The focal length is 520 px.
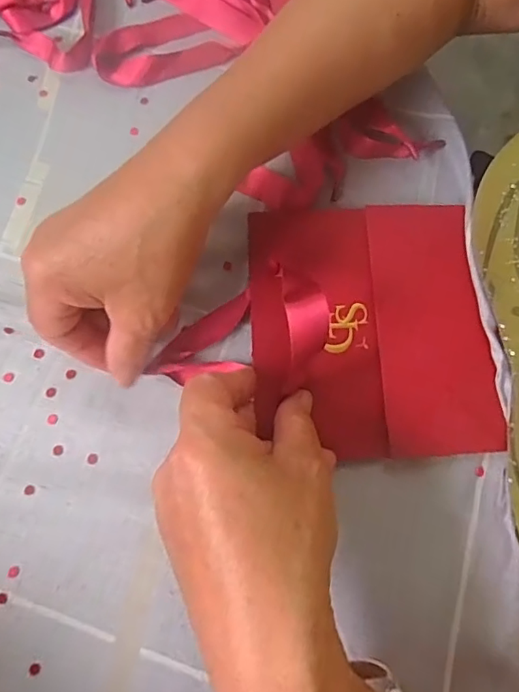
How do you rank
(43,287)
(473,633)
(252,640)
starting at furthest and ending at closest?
(473,633)
(43,287)
(252,640)

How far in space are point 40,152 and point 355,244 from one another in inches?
8.50

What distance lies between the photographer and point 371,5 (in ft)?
0.716

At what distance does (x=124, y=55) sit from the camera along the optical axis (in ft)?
1.094

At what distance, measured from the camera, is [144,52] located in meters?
0.332

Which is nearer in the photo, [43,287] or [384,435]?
[43,287]

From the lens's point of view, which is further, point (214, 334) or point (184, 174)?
point (214, 334)

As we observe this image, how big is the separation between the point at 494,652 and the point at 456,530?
0.051 m

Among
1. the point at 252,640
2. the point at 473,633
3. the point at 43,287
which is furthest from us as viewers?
the point at 473,633

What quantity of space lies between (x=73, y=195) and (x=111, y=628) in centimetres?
23.9

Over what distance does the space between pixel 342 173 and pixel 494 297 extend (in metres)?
0.118

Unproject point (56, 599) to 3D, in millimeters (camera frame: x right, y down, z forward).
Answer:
(-99, 118, 311)

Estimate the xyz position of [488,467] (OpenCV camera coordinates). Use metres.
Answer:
(0.123, 0.059, 0.292)

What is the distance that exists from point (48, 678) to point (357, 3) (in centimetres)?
35.7

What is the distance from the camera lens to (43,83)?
0.345m

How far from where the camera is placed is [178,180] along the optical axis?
220 millimetres

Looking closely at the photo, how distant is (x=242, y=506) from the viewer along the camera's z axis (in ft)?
0.698

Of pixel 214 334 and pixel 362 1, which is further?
pixel 214 334

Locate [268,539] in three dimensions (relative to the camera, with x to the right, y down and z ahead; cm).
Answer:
(0.5, 6.4, 21.0)

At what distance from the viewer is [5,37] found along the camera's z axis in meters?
0.350

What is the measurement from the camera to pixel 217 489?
0.216 meters

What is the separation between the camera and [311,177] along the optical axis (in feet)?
1.018

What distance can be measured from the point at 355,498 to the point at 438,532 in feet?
0.152
